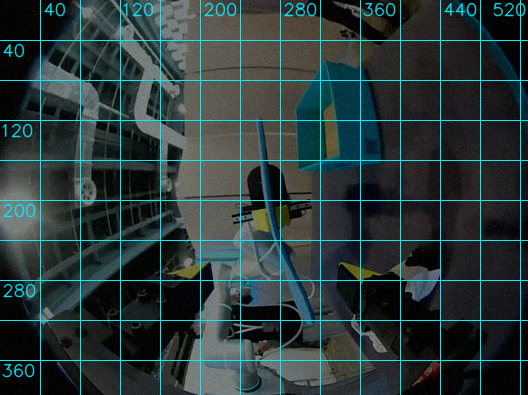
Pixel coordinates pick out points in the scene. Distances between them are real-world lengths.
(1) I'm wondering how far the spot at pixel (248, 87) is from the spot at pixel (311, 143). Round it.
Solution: 4 feet.
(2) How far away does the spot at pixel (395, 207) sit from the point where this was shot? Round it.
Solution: 1 foot.
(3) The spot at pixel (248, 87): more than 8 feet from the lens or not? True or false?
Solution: False.
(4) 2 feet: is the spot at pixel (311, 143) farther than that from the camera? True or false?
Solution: True.
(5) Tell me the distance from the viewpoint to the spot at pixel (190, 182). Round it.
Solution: 5 feet.
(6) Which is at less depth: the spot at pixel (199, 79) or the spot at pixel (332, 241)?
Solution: The spot at pixel (332, 241).
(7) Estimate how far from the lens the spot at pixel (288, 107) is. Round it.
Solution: 6 feet.
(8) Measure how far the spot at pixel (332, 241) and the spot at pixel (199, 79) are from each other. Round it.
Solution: 7 feet.
